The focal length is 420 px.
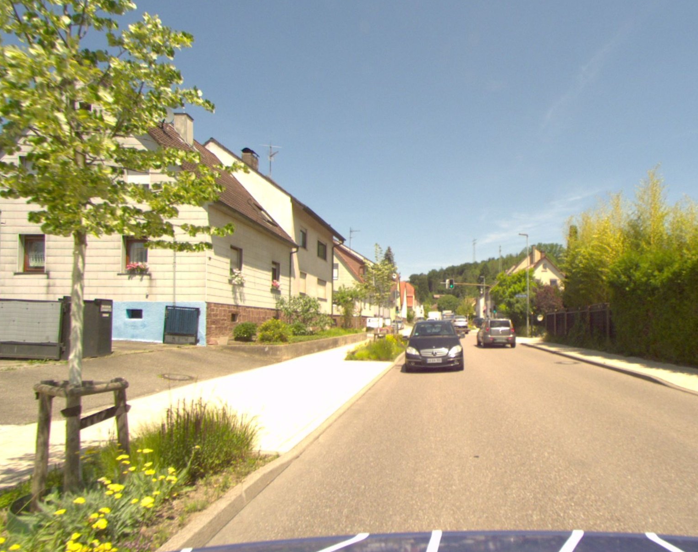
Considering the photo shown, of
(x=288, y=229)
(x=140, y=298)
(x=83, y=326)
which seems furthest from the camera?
(x=288, y=229)

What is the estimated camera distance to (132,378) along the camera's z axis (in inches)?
414

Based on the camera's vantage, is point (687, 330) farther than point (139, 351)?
No

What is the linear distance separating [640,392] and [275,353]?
1158 cm

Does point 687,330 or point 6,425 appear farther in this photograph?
point 687,330

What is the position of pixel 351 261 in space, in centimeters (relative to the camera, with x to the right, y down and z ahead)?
(64, -135, 4382)

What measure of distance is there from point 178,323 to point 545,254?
52908mm

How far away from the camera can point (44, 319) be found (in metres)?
10.9

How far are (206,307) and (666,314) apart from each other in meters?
15.0

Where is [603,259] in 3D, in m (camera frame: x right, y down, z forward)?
(10.60, -0.79, 15.75)

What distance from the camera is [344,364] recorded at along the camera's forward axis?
1546cm

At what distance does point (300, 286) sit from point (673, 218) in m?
18.9

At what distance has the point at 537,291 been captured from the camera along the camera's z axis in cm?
3124

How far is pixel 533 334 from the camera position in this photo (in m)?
30.0

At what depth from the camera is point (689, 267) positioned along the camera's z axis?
31.0 ft

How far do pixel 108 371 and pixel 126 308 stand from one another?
20.6 ft

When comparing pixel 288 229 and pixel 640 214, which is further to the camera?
pixel 288 229

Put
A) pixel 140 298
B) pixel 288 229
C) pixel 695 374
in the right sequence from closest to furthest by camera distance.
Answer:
pixel 695 374, pixel 140 298, pixel 288 229

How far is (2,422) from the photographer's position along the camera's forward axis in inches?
279

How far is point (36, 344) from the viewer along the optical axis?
1081cm

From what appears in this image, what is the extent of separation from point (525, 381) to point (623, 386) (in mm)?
2372

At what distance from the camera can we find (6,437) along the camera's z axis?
21.4 feet

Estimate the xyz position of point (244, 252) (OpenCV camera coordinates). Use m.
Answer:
(-4.08, -0.89, 19.04)
